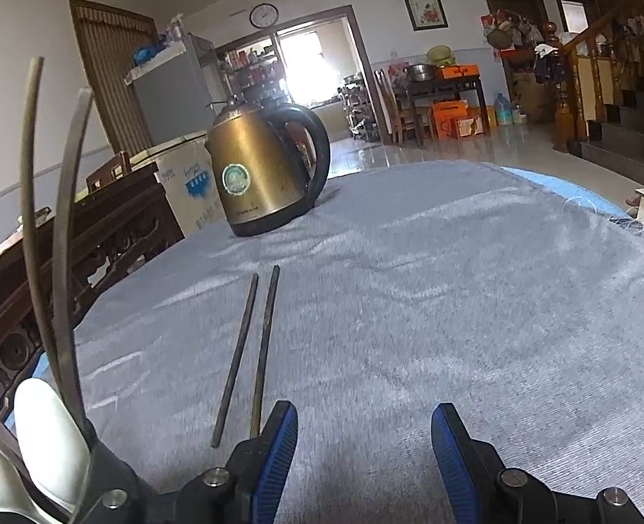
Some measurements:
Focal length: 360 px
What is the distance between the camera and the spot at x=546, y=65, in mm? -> 2164mm
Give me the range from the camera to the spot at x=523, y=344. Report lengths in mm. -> 199mm
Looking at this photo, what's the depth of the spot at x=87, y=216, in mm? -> 663mm
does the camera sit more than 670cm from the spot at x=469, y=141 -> no
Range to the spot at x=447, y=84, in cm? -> 350.3cm
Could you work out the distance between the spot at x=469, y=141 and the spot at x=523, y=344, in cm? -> 382.7cm
